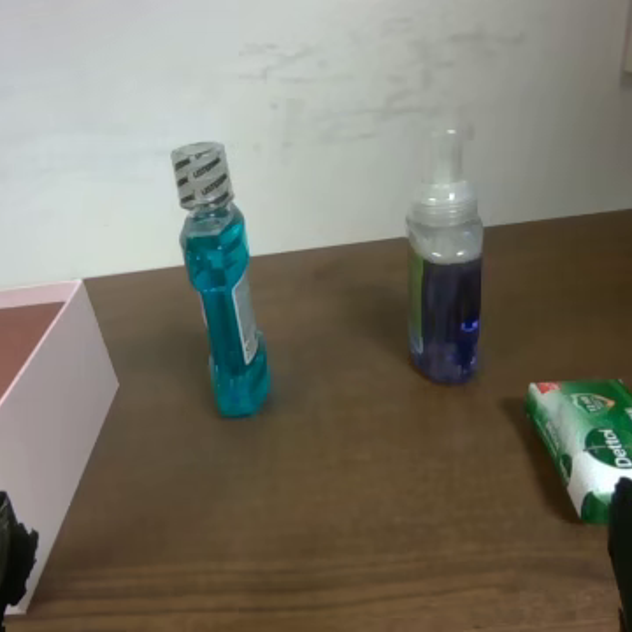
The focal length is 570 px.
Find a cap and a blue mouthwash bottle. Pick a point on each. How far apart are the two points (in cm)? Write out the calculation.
Cap: at (199, 158), depth ≈ 32.1 cm
Blue mouthwash bottle: at (215, 239), depth ≈ 32.7 cm
Gap across the image ≈ 4.6 cm
Depth gap = 32.7 - 32.1 = 0.6 cm
Straight-line distance = √(gap across the image² + depth gap²) = √(4.6² + 0.6²) = 4.6 cm
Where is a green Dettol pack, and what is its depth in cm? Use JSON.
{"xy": [601, 432], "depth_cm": 29.2}
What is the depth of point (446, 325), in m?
0.37
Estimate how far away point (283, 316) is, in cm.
50.2
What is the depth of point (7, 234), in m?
0.61
